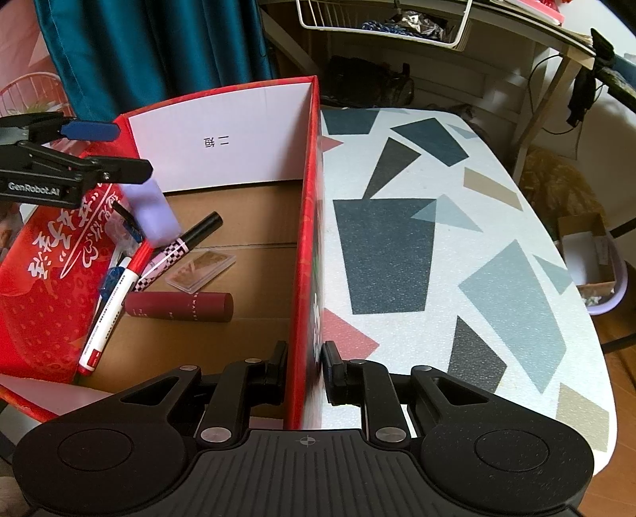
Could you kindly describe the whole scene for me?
A black gripper reaches over an open red box with a few pens and tubes inside, next to a table covered in a white cloth with geometric shapes. Part of another robotic arm shows at the left. Behind them are a curtain and a desk with a white wire basket, and there is a wooden floor at the right.
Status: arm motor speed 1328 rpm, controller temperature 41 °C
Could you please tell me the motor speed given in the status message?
1328 rpm
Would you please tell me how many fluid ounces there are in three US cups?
There are 24 US fluid ounces in three US cups.
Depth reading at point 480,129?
87.5 centimeters.
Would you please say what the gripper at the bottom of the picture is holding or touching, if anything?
Its jaws are on either side of the red box's wall, though it isn't clear whether they are touching it.
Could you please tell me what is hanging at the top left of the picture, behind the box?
A teal curtain
